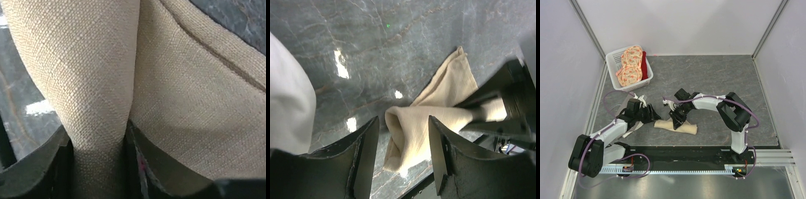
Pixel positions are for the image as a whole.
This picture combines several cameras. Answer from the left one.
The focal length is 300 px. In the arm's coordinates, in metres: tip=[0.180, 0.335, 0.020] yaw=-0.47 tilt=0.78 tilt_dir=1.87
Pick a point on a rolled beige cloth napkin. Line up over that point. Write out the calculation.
Rolled beige cloth napkin: at (89, 17)
Going straight down, the gripper lands at: (110, 119)
Error right in the picture ≈ 0.014 m, after correcting for the viewing angle (in raw pixels, the point is left of the landing spot)
Error up in the picture ≈ 0.058 m
Picture right, in the arm's axes = (cos(yaw), sin(yaw)) = (cos(-0.47), sin(-0.47)) = (0.892, -0.453)
Picture up, in the arm's axes = (-sin(yaw), cos(yaw)) = (0.453, 0.892)
Move = error right · picture right + error up · picture up = 0.014 · (0.892, -0.453) + 0.058 · (0.453, 0.892) = (0.039, 0.045) m
Target = tip + move = (0.180, 0.335) + (0.039, 0.045) = (0.219, 0.380) m
Distance to move = √(0.039² + 0.045²) = 0.060 m
Lined up before the move (within 0.02 m)? 0.060 ≥ 0.02, so no
